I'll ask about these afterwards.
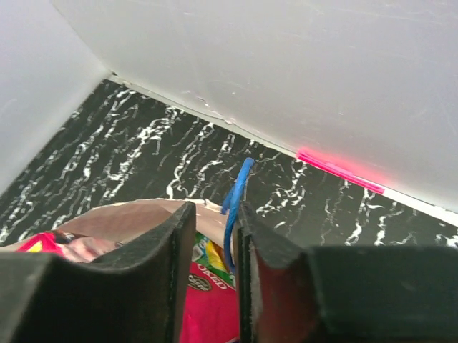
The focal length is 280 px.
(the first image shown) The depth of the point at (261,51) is 386 mm.
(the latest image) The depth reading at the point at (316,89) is 385 mm.
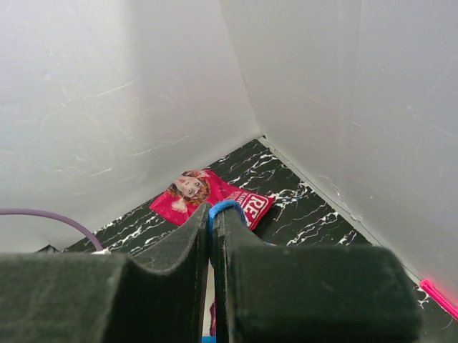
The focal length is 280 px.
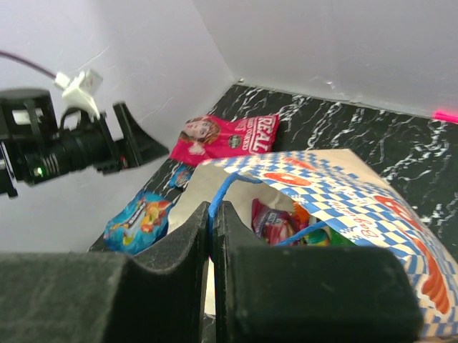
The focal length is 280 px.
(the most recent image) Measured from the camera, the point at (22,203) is 665 mm away.
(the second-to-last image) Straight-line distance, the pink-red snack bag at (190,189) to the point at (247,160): 240 mm.
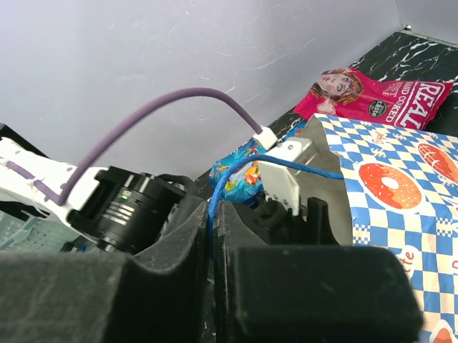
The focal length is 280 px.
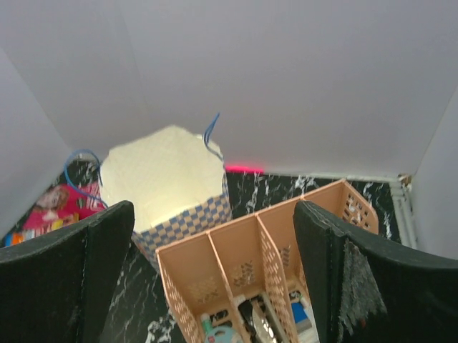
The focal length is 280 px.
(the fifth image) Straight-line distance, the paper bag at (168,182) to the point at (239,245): 335 mm.
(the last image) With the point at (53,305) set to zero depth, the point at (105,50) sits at 681 mm.
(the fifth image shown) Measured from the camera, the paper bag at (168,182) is 741 mm away.
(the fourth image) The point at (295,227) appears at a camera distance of 259 mm.
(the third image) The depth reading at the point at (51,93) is 630 mm.
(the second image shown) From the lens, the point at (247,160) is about 837 mm away.
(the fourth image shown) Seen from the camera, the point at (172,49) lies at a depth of 636 mm.
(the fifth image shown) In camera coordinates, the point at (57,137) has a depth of 1025 mm.
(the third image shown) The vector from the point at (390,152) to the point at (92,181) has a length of 718 mm.
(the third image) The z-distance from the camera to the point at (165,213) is 646 mm.
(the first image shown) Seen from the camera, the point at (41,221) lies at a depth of 604 mm.
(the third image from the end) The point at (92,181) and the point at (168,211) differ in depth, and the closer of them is the point at (168,211).
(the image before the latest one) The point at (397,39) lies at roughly 696 mm from the camera.
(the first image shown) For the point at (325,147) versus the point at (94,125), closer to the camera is the point at (325,147).
